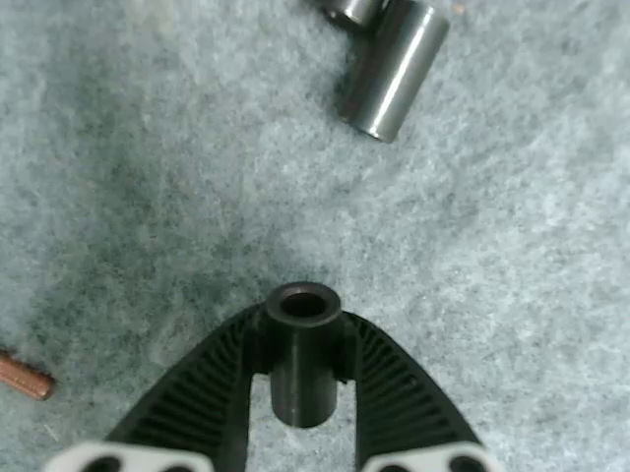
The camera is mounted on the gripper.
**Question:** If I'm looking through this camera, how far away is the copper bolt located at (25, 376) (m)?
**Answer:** 0.167 m

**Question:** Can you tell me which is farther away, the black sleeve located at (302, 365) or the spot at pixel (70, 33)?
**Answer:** the spot at pixel (70, 33)

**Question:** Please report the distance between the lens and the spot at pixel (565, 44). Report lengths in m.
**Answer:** 0.120 m

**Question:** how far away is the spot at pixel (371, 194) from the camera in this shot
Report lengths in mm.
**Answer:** 136 mm

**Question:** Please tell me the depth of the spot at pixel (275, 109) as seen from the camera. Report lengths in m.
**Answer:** 0.138 m

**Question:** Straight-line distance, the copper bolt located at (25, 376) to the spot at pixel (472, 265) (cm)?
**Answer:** 16.7 cm

